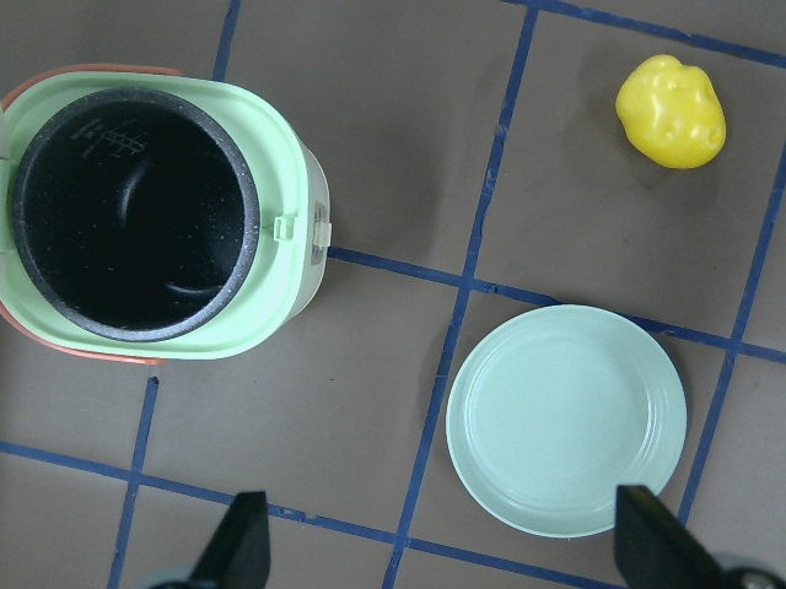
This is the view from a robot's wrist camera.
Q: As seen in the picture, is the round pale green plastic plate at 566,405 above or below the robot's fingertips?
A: above
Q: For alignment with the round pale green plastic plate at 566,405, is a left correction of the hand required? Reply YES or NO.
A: NO
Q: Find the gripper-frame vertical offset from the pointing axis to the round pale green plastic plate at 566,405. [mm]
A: down: 69 millimeters
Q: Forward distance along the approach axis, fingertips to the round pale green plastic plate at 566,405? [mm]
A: ~327 millimeters
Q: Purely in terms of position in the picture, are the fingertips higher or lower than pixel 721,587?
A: higher
